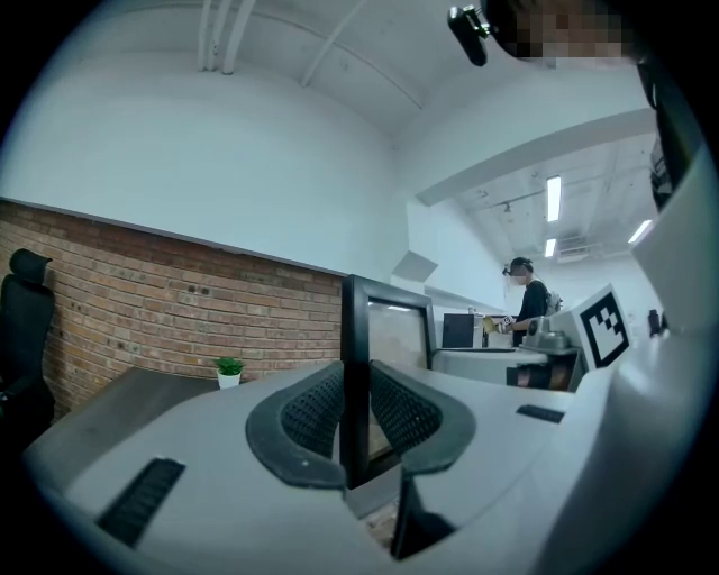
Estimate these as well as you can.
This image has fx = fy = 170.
Q: What depth does the camera see the spot at (239, 229) at? Use metres.
A: It's about 0.70 m away.
Q: How much distance separates the camera from the spot at (256, 212)? Use metres.
A: I'd estimate 0.75 m.
Q: Estimate the distance that separates the spot at (362, 144) and the spot at (383, 203). Use metres.
A: Straight line: 0.61 m.
Q: How far from the camera would you say the spot at (383, 203) is? Use metres.
A: Looks like 1.32 m.
